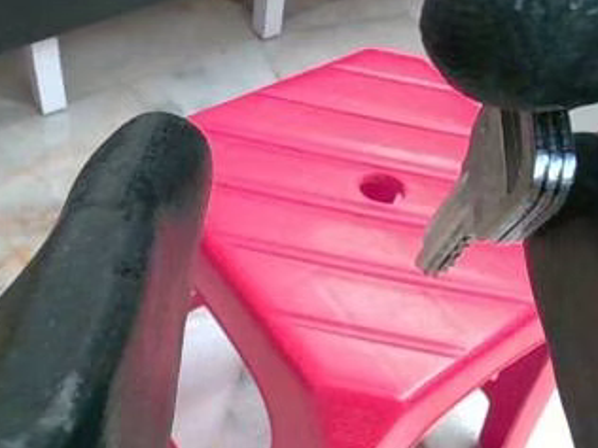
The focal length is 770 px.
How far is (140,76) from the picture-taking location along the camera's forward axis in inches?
47.67

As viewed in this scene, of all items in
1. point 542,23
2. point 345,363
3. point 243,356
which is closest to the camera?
point 542,23

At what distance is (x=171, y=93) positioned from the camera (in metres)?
1.196

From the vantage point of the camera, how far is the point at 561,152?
0.268 feet

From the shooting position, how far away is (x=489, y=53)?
6.4 centimetres

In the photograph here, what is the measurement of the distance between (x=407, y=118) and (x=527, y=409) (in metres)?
0.286

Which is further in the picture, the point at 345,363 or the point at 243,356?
the point at 243,356

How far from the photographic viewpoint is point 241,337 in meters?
0.493

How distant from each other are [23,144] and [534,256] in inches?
42.81

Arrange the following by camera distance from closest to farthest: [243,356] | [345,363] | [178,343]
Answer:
[178,343] → [345,363] → [243,356]

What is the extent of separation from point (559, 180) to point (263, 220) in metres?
0.433

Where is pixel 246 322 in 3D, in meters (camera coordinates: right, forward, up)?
(-0.031, 0.476, -0.060)

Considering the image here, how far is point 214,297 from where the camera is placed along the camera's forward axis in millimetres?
507

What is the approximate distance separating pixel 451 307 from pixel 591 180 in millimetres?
402

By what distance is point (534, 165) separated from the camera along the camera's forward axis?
0.081m

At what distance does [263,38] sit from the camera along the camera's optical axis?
131.0 cm

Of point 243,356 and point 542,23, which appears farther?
point 243,356

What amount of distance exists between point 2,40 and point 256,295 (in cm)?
57.8

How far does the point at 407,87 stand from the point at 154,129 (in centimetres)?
53.7

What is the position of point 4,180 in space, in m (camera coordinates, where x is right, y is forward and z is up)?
(-0.402, 1.047, 0.060)

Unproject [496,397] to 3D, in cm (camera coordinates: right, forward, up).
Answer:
(19.3, 75.7, -16.8)

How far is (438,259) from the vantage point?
0.378ft

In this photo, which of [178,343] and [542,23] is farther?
[178,343]
